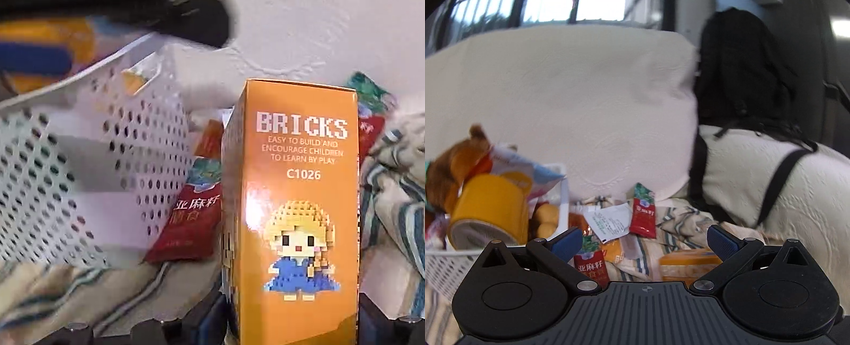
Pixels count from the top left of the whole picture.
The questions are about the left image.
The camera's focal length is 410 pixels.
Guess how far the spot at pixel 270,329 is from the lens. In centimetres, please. 9.8 cm
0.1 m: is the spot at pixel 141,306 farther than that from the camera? yes
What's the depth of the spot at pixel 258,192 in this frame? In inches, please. 4.0 in
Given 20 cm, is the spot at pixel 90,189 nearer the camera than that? no
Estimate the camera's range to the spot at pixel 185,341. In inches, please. 3.6 in
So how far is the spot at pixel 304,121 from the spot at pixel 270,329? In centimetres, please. 5.5 cm
